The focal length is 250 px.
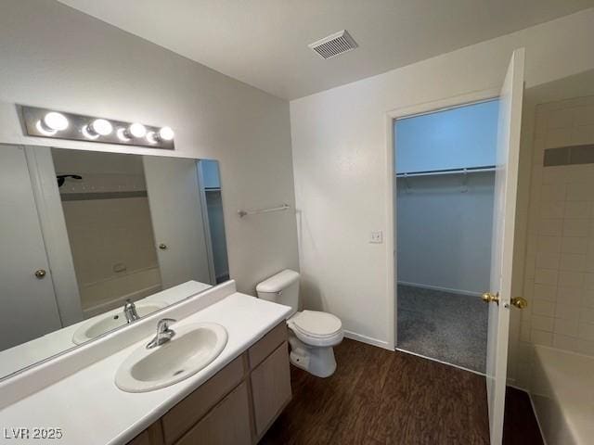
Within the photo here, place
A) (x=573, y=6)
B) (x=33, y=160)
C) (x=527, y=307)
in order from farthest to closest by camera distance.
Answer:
(x=527, y=307) > (x=573, y=6) > (x=33, y=160)

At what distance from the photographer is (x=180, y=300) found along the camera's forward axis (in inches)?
61.7

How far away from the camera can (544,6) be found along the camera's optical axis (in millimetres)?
1282

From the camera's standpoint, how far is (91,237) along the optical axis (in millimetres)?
1218

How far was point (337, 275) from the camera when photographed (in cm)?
248

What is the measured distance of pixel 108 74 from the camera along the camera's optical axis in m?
1.25

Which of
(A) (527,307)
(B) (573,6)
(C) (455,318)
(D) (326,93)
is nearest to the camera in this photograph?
(B) (573,6)

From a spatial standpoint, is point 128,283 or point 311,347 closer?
point 128,283

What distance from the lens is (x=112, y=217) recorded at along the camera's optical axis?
1.29m

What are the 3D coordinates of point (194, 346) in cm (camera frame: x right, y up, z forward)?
(-57, -69, 140)

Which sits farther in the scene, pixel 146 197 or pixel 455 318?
pixel 455 318

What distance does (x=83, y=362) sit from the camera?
113 centimetres

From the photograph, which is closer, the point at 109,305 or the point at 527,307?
the point at 109,305

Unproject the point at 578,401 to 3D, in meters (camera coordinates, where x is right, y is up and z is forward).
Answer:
(1.45, -0.92, 1.29)

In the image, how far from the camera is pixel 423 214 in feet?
10.9

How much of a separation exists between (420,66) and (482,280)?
2606 mm

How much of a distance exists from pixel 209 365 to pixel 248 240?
42.1 inches

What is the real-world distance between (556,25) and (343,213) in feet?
5.64

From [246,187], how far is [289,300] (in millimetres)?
1074

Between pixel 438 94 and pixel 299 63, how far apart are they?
1.01 metres

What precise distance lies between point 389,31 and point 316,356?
2.30 m

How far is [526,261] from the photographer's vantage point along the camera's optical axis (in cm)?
165

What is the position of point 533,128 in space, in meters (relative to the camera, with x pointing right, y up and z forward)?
(1.46, 0.58, 1.54)
